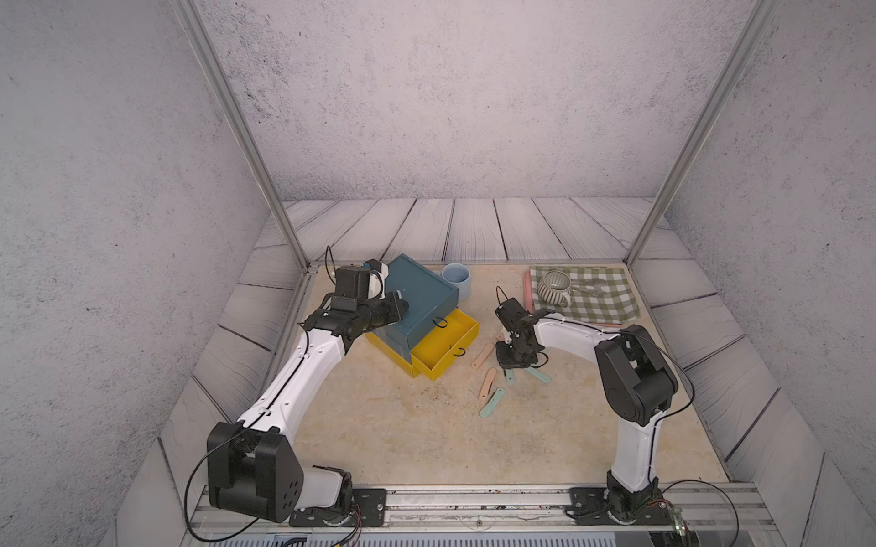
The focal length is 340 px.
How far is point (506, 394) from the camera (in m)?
0.92
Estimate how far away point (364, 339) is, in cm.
101.6
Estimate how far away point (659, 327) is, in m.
1.11
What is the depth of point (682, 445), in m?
0.83
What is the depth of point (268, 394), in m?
0.46
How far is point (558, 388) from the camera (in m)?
0.93
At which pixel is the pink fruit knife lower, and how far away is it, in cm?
(490, 377), 94.1 cm
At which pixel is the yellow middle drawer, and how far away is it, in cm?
(443, 351), 84.3 cm
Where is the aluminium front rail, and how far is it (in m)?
(548, 511), 0.746 m
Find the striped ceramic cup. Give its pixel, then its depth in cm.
(555, 286), 114.4 cm
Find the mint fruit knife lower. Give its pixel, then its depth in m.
(501, 392), 0.915 m
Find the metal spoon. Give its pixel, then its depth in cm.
(597, 287), 115.3 cm
